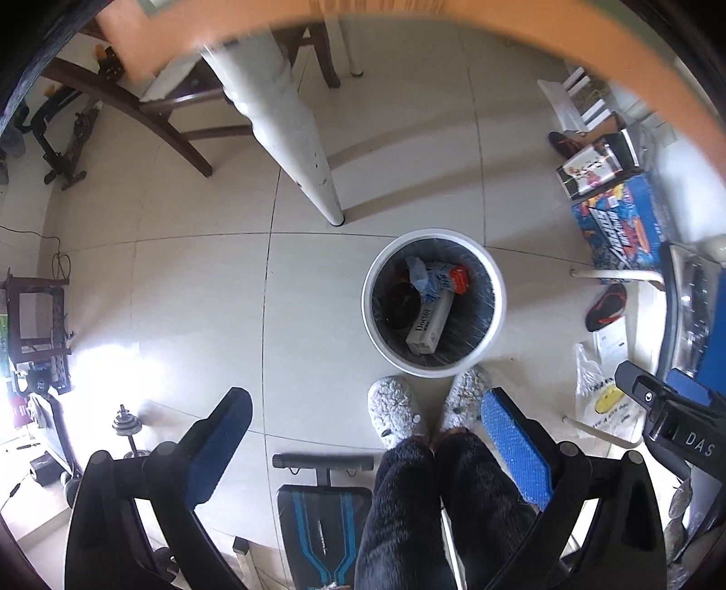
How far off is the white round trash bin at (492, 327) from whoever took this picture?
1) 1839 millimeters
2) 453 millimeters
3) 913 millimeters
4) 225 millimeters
2)
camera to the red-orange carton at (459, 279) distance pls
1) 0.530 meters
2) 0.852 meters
1)
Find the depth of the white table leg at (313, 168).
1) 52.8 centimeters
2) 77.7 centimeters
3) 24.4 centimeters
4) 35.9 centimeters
4)
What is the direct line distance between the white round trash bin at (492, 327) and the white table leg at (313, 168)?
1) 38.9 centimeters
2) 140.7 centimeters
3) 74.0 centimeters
1)
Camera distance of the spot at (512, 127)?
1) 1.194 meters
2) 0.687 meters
2)
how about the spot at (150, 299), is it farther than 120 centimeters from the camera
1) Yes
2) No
2)
